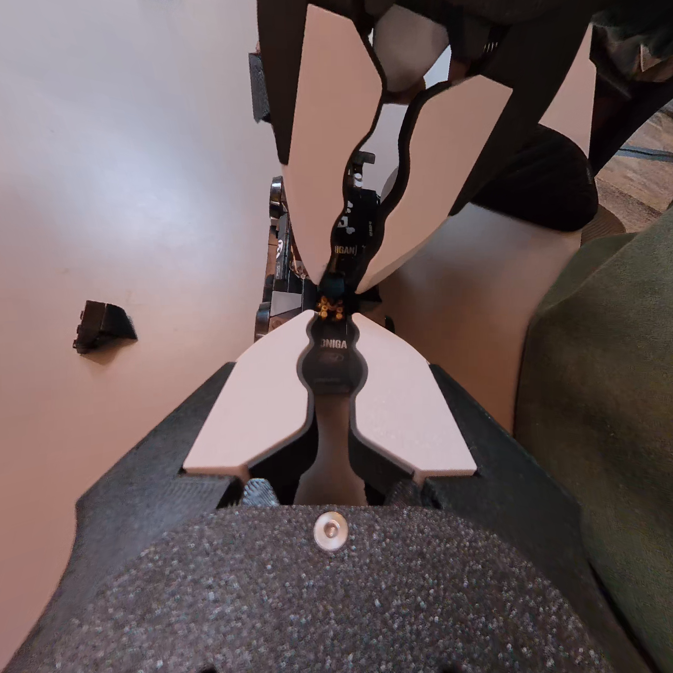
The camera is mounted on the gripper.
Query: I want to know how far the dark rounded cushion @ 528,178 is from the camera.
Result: Maybe 10.1 inches.
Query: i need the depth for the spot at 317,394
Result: Approximately 6.6 inches.
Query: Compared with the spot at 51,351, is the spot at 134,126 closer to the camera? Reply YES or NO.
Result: NO
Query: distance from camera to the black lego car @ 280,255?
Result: That's 6.6 inches.
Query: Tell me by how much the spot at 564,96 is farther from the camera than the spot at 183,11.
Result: Something like 4.1 inches.
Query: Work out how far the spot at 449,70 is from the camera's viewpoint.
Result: Roughly 3.9 inches.
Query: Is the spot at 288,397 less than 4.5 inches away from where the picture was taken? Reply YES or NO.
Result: YES
